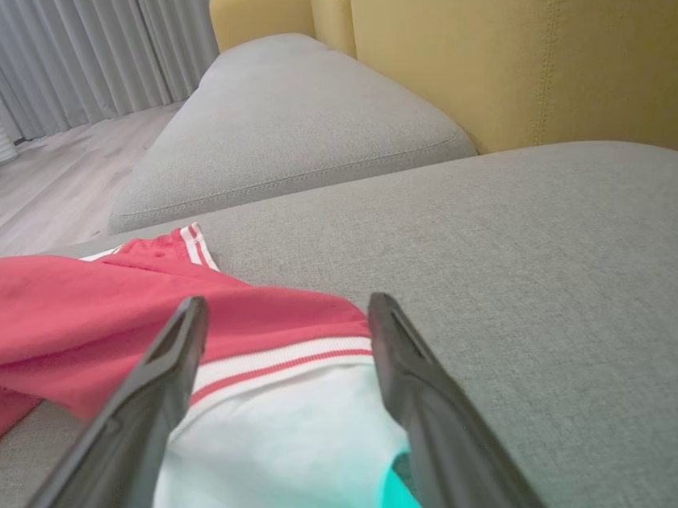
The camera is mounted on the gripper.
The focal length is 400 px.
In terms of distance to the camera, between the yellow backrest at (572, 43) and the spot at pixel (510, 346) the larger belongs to the yellow backrest at (572, 43).
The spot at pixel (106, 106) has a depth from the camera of three hundred twenty-nine centimetres.
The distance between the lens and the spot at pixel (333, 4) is one hundred fifty-seven centimetres.
